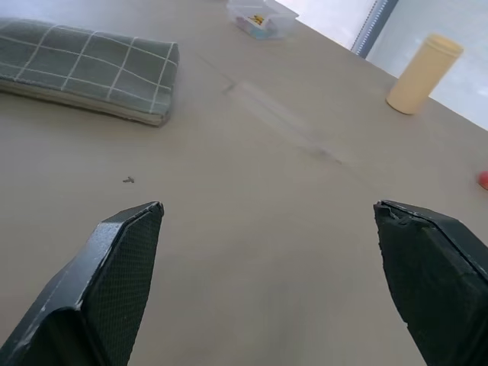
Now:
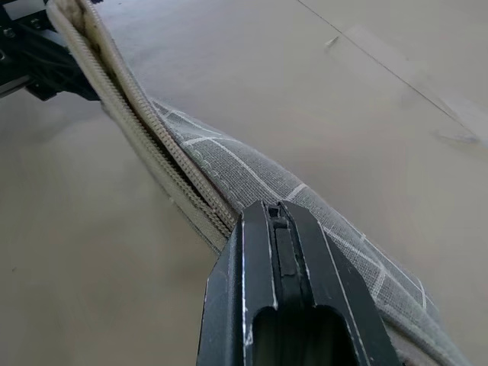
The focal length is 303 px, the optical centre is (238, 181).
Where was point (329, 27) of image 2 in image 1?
[224, 80]
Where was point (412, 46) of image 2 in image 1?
[284, 99]
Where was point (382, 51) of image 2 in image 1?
[262, 99]
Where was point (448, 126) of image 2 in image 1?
[307, 146]
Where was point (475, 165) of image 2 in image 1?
[325, 171]
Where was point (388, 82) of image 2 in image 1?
[266, 117]
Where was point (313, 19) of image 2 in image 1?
[212, 73]
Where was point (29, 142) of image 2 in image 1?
out of view
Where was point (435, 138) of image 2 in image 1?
[298, 153]
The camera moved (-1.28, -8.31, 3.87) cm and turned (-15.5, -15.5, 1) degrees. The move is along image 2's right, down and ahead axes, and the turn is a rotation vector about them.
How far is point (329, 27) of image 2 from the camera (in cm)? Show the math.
Same point in image 1: (224, 80)
Lens distortion: small
Without the rotation = (224, 80) rotated by (15.5, 15.5, -1) degrees = (309, -28)
Disparity in y = -28 − 27 = -55 px
Pixels from centre = -28 − 181 = -209 px
Depth = (focal length × move down − pixels from centre × move ahead) / disparity = (303 × (-8.31) − (-209) × 3.87) / (-55) = (-2517.93 − (-808.83)) / (-55) = -1709.1 / (-55) = 31.1 cm
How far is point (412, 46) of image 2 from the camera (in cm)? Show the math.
Same point in image 1: (284, 99)
Lens distortion: small
Without the rotation = (284, 99) rotated by (15.5, 15.5, -1) degrees = (384, -14)
Disparity in y = -14 − 46 = -60 px
Pixels from centre = -14 − 181 = -195 px
Depth = (focal length × move down − pixels from centre × move ahead) / disparity = (303 × (-8.31) − (-195) × 3.87) / (-60) = (-2517.93 − (-754.65)) / (-60) = -1763.28 / (-60) = 29.4 cm
